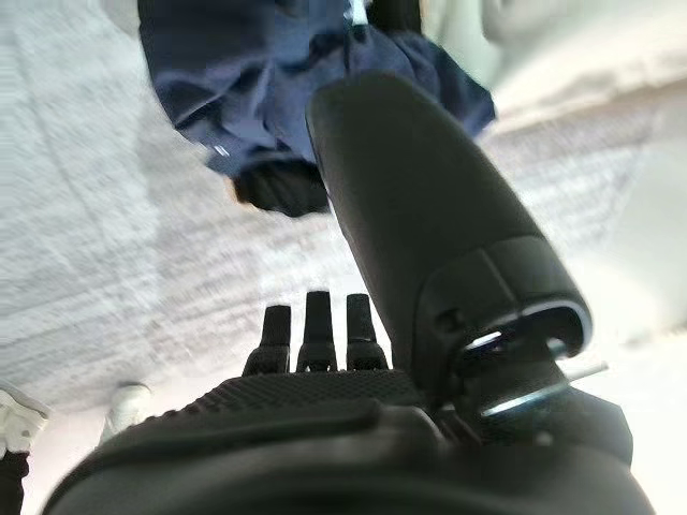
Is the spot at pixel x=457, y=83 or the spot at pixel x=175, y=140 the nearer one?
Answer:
It looks like the spot at pixel x=457, y=83 is nearer.
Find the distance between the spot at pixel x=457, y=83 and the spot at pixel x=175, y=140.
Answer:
I'd say 68.5 centimetres.
